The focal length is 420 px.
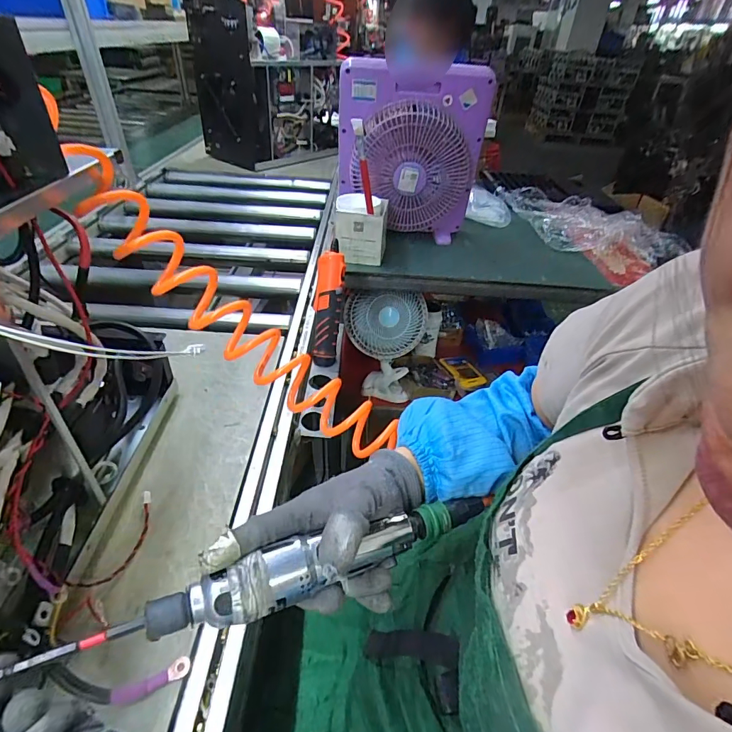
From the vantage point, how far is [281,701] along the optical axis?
19.30 inches

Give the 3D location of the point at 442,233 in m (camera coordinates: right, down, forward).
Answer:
(0.191, -0.328, 1.033)

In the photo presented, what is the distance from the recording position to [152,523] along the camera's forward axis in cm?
46.2

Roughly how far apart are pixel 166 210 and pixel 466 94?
863mm

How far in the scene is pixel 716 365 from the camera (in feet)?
0.312

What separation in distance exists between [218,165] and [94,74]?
0.471 metres

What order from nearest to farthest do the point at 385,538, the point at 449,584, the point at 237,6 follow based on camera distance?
1. the point at 385,538
2. the point at 449,584
3. the point at 237,6

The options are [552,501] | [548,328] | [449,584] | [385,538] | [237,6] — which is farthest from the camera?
[548,328]

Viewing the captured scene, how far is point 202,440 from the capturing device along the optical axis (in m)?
0.561

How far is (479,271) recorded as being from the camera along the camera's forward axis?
0.920 metres

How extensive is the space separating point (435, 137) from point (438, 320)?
0.508 m

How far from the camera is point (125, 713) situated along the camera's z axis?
0.340m

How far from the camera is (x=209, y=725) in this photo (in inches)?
13.56

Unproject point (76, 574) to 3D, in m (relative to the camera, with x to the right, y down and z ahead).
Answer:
(-0.282, 0.204, 0.407)

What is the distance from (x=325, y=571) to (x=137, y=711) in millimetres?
246

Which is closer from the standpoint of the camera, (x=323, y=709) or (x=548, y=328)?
(x=323, y=709)

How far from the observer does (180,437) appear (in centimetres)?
55.9

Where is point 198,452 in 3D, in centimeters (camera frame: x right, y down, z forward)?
(-21.9, 11.3, 54.5)

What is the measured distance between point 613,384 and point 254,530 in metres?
0.249

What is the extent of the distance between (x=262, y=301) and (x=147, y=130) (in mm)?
1724

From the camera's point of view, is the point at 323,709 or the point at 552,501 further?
the point at 323,709

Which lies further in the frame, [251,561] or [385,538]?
[385,538]

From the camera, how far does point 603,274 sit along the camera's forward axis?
991 mm
